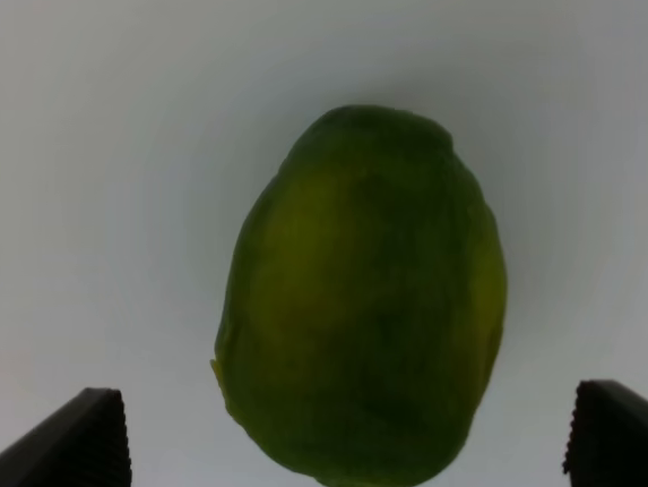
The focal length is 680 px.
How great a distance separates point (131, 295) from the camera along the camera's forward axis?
0.623ft

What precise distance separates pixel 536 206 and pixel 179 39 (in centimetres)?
10.0

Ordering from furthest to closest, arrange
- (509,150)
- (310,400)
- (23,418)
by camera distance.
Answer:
(23,418), (509,150), (310,400)

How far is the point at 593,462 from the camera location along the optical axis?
0.368 feet

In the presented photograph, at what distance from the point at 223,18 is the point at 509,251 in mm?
93

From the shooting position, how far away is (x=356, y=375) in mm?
134

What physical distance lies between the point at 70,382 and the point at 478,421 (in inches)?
4.49

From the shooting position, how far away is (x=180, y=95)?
0.179 metres

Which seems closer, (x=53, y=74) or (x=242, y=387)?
(x=242, y=387)

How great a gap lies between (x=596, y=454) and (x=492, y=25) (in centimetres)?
10.2

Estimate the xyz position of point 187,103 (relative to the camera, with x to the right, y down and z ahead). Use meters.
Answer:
(-0.036, -0.036, 0.179)

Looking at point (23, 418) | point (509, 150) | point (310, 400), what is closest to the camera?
point (310, 400)

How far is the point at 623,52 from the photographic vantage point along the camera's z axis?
0.163 m

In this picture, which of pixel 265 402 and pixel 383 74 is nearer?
pixel 265 402

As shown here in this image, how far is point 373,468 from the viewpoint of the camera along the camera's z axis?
0.460 feet

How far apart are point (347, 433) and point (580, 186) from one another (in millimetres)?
85

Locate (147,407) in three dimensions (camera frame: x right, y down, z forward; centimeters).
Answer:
(-5.0, 4.6, 19.5)

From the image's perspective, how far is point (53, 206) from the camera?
0.189 metres

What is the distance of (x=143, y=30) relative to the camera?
177 millimetres

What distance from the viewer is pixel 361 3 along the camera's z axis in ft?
0.554

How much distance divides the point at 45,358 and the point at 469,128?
0.133 m

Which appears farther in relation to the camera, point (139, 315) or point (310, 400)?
point (139, 315)

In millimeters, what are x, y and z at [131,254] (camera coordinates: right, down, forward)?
(-52, 3, 188)
